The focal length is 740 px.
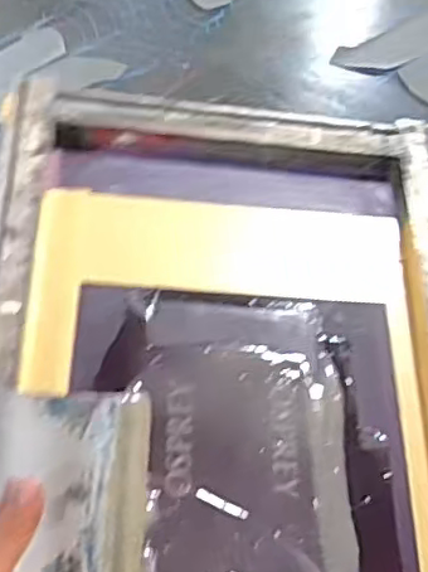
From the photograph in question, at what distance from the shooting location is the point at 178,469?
0.542m

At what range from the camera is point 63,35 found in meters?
1.417

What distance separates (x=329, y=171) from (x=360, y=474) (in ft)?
0.973

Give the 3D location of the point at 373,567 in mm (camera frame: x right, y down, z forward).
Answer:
(115, 203, 518)

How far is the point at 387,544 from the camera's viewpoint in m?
0.529

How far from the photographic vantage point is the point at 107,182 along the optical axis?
2.296 ft

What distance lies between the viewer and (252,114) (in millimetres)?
714

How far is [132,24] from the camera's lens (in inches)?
56.82

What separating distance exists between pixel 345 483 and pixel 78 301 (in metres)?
0.258

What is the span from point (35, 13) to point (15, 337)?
109.3 centimetres

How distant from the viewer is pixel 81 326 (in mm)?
601

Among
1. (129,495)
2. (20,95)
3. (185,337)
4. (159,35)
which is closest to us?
(129,495)

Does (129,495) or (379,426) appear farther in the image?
(379,426)

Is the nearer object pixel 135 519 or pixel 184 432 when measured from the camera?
pixel 135 519

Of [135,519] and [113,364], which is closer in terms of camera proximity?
[135,519]

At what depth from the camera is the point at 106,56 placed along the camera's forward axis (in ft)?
4.465

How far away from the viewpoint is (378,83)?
4.188 feet

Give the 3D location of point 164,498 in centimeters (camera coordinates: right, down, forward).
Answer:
(-3.6, 15.5, 53.0)

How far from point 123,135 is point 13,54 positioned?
76.3 cm

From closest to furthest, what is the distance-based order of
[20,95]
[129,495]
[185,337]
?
[129,495] < [185,337] < [20,95]

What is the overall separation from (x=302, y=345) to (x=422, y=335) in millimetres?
101

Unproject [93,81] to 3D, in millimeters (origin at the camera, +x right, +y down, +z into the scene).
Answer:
(-200, -339, 1287)

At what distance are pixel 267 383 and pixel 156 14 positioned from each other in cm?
106.9
